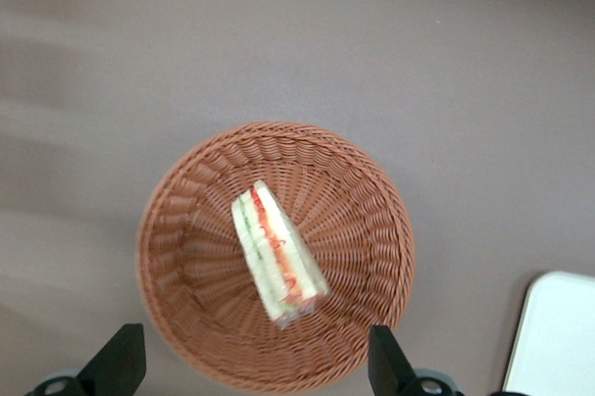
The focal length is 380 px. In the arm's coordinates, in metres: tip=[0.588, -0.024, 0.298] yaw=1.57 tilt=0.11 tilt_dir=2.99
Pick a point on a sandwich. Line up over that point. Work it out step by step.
Sandwich: pixel (276, 253)
Going straight down, the gripper lands at: (270, 253)
Gap right in the image ~ 0.006 m
Gap up in the image ~ 0.000 m
Image right, in the arm's axes = (cos(yaw), sin(yaw)) = (cos(1.57), sin(1.57)) = (0.001, 1.000)
Image up, in the arm's axes = (-sin(yaw), cos(yaw)) = (-1.000, 0.001)
Move = gap right * image right + gap up * image up = 0.006 * (0.001, 1.000) + 0.000 * (-1.000, 0.001) = (0.000, 0.006) m
Goal = tip + move = (0.588, -0.024) + (0.000, 0.006) = (0.588, -0.018) m
Distance to move = sqrt(0.000**2 + 0.006**2) = 0.006 m
Already lined up (within 0.02 m)? 0.006 < 0.02, so yes
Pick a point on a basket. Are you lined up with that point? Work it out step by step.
Basket: pixel (182, 293)
Going straight down, the gripper lands at: (270, 253)
Gap right in the image ~ -0.105 m
Gap up in the image ~ -0.059 m
Image right, in the arm's axes = (cos(yaw), sin(yaw)) = (cos(1.57), sin(1.57)) = (0.001, 1.000)
Image up, in the arm's axes = (-sin(yaw), cos(yaw)) = (-1.000, 0.001)
Move = gap right * image right + gap up * image up = -0.105 * (0.001, 1.000) + (-0.059) * (-1.000, 0.001) = (0.059, -0.105) m
Goal = tip + move = (0.588, -0.024) + (0.059, -0.105) = (0.647, -0.129) m
Distance to move = sqrt(0.059**2 + (-0.105)**2) = 0.120 m
Lined up (within 0.02 m)? 0.120 >= 0.02, so no
